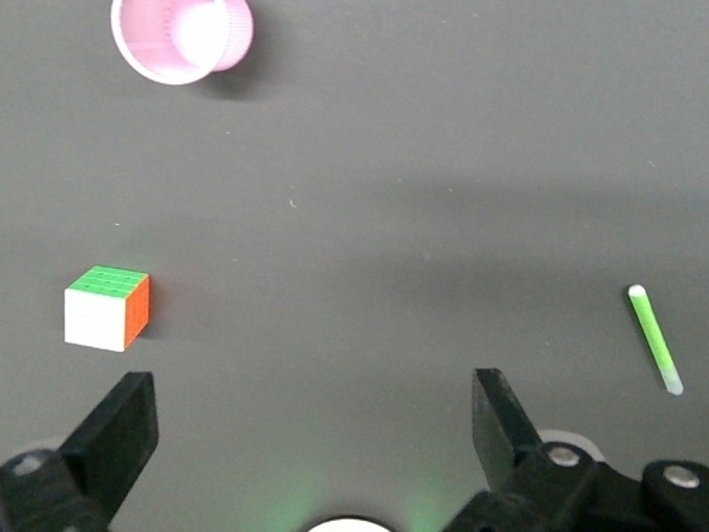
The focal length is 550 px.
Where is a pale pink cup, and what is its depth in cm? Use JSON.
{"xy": [183, 20], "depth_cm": 48.8}
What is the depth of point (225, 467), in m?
0.649
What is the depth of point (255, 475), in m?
0.648
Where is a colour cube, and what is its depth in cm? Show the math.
Position in the image: (107, 307)
Opposite edges: (64, 302), (149, 314)
Span in the image = sqrt((149 - 64)**2 + (314 - 302)**2) = 86 px
Real span ~ 8.6 cm
Distance from the camera = focal length * real span / span in the image = 550 * 8.6 / 86 = 55.0 cm
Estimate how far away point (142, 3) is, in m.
0.438
